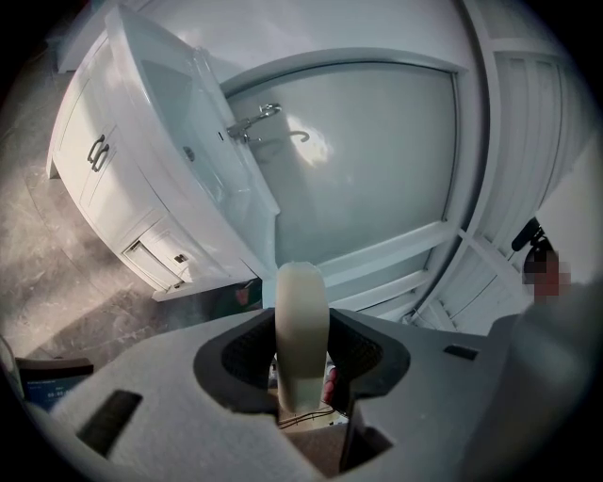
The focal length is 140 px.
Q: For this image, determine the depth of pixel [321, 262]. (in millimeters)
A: Roughly 1475 mm.
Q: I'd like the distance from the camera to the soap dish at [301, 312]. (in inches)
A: The depth is 3.5 in.
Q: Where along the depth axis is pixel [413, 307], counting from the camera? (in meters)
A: The camera is 2.702 m from pixel [413, 307].
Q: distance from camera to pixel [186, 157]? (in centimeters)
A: Estimated at 23.4 cm.
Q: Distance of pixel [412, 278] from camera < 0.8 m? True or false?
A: false
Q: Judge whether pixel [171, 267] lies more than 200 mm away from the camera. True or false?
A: true
